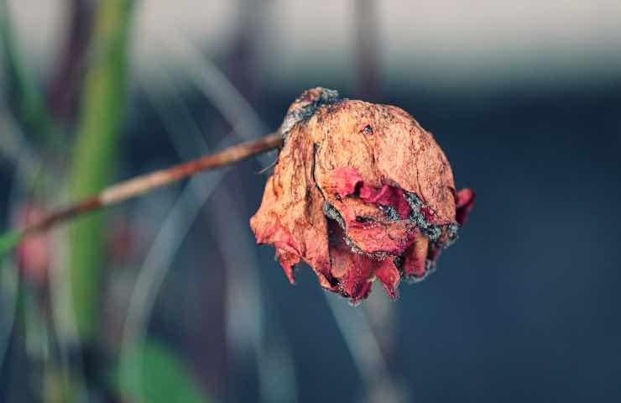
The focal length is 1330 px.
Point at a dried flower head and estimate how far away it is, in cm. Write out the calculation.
Location: (359, 195)
Edge pixels: (280, 129), (435, 260)
Size in the image = sqrt((435 - 280)**2 + (260 - 129)**2) = 203 px
Physical size ~ 3.9 cm
Depth = focal length * physical size / size in the image = 1330 * 3.9 / 203 = 25.6 cm
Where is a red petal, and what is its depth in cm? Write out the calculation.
Location: (349, 266)
Edge pixels: (330, 221), (362, 298)
Size in the image = sqrt((362 - 330)**2 + (298 - 221)**2) = 83 px
Physical size ~ 1.6 cm
Depth = focal length * physical size / size in the image = 1330 * 1.6 / 83 = 25.6 cm
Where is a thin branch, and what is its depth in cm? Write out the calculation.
Location: (151, 183)
Edge pixels: (0, 238), (279, 135)
Size in the image = sqrt((279 - 0)**2 + (238 - 135)**2) = 297 px
Physical size ~ 5.7 cm
Depth = focal length * physical size / size in the image = 1330 * 5.7 / 297 = 25.5 cm
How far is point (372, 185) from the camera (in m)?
0.250
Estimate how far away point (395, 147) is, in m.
0.253
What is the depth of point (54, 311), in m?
0.324
